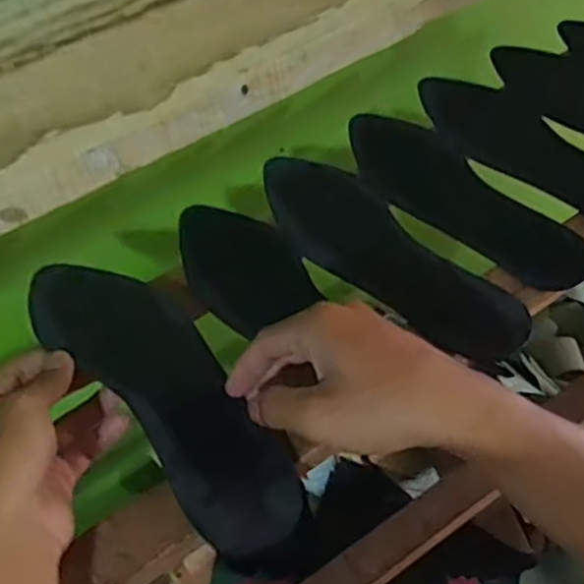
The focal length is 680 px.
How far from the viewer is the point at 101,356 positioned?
0.41m

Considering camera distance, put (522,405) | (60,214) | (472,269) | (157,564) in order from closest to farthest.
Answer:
1. (522,405)
2. (157,564)
3. (472,269)
4. (60,214)

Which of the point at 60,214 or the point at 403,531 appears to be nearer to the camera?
the point at 403,531

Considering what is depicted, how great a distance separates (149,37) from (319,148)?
467 millimetres

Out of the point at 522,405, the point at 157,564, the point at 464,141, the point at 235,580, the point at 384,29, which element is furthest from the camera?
the point at 235,580

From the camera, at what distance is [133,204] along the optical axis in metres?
0.65

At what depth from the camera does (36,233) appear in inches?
24.91

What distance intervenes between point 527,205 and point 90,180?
1.147ft

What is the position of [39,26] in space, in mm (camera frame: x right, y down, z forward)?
(-90, -96, 266)

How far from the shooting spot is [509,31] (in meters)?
0.73

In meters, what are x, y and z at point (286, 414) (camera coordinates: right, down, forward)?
(-0.002, 0.058, 0.318)

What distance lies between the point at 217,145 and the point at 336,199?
0.569ft

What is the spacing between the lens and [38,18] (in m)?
0.27

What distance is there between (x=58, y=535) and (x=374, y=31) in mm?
270

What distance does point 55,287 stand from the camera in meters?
0.46

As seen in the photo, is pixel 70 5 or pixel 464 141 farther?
pixel 464 141

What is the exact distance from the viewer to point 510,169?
522 millimetres

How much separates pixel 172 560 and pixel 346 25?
0.27m

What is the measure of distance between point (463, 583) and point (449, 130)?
50.9cm

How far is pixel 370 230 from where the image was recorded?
19.55 inches

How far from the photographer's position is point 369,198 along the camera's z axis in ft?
1.70

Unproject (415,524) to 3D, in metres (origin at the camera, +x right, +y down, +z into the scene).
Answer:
(0.107, 0.202, 0.569)

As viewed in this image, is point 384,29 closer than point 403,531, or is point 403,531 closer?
point 384,29
